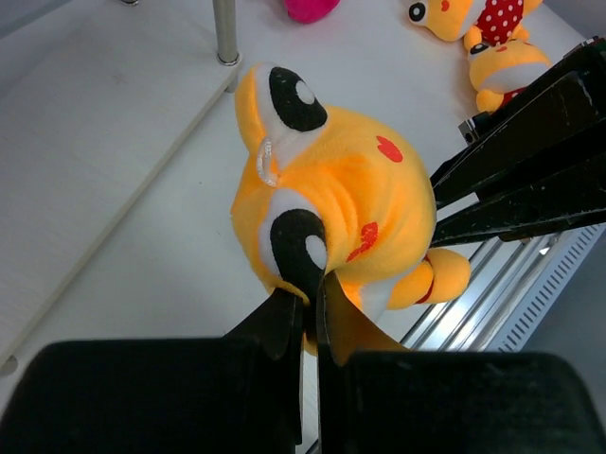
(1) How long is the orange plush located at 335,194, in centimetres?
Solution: ~11.5 cm
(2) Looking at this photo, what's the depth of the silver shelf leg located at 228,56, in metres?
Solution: ~0.482 m
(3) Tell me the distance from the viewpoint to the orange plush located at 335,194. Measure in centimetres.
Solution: ~12.7 cm
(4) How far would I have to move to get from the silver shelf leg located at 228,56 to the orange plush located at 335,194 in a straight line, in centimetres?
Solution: ~42.9 cm
